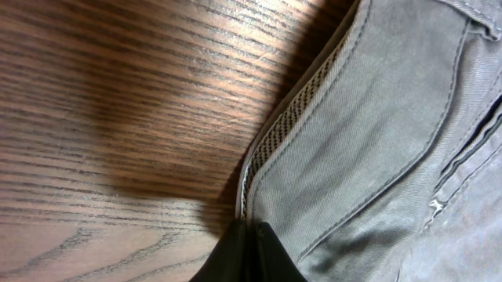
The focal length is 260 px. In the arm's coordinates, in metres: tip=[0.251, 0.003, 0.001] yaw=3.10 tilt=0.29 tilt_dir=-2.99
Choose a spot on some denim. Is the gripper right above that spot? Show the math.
Denim: at (373, 191)
Going straight down, the gripper lands at: (240, 209)
Error right in the image ≈ 0.070 m
Error up in the image ≈ -0.005 m (measured in the arm's xy plane; from this camera angle, the point appears above the landing spot)
Image right, in the arm's axes = (cos(yaw), sin(yaw)) = (cos(3.10), sin(3.10)) = (-0.999, 0.042)
Image up, in the arm's axes = (-sin(yaw), cos(yaw)) = (-0.042, -0.999)
Move = error right × image right + error up × image up = 0.070 × (-0.999, 0.042) + (-0.005) × (-0.042, -0.999) = (-0.070, 0.008) m
Target = tip + move = (0.251, 0.003) + (-0.070, 0.008) = (0.181, 0.011) m
Length of the move = √((-0.070)² + 0.008²) = 0.070 m
Lined up (within 0.02 m)? 0.070 ≥ 0.02, so no
